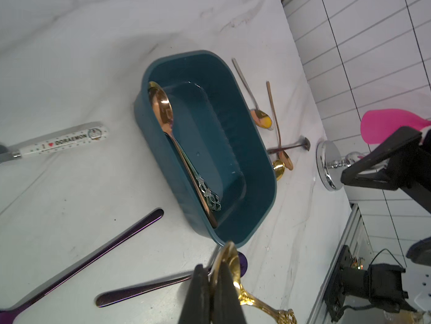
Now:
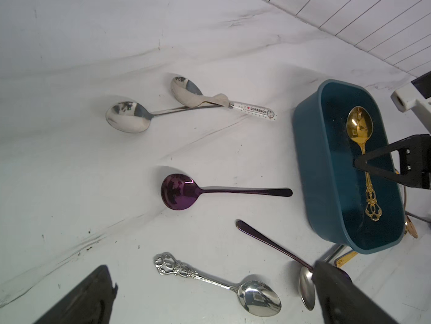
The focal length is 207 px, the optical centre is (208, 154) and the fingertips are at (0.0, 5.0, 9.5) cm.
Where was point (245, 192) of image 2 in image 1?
[95, 258]
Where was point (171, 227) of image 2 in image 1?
out of view
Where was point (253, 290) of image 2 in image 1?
out of view
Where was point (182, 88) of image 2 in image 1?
out of view
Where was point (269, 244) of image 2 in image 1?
[148, 290]
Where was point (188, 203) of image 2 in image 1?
out of view
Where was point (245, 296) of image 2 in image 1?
out of view
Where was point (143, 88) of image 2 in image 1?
out of view
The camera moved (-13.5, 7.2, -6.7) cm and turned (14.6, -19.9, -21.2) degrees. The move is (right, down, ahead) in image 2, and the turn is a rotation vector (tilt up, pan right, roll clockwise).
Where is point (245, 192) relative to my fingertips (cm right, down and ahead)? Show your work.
Match in image 1: (95, 258)
Lens distortion: small
Without the rotation = (95, 258) rotated by (-14.6, 19.9, 21.2) degrees = (129, 273)
Disparity in x = 129 - 245 = -116 px
Pixels from centre = 129 - 208 = -79 px
Depth = (focal length * move right - pixels from centre * move ahead) / disparity = (207 * (-13.5) - (-79) * (-6.7)) / (-116) = (-2794.5 - 529.3) / (-116) = -3323.8 / (-116) = 28.7 cm
Right of the camera ~ 5.2 cm
Down from the camera ~ 4.8 cm
From the fingertips = (right, down, depth) - fingertips = (5.2, 4.8, 28.7) - (0.0, 5.0, 9.5) = (5.2, -0.2, 19.2) cm
Would the fingertips close on that exact spot? no
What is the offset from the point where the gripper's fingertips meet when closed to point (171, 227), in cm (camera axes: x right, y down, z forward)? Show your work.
Match in image 1: out of view, so can't triangulate
Estimated depth ~ 24.2 cm
Right of the camera ~ -4.3 cm
Down from the camera ~ 7.9 cm
From the fingertips = (right, down, depth) - fingertips = (-4.3, 7.9, 24.2) - (0.0, 5.0, 9.5) = (-4.3, 2.9, 14.7) cm
Would the fingertips close on that exact spot? no
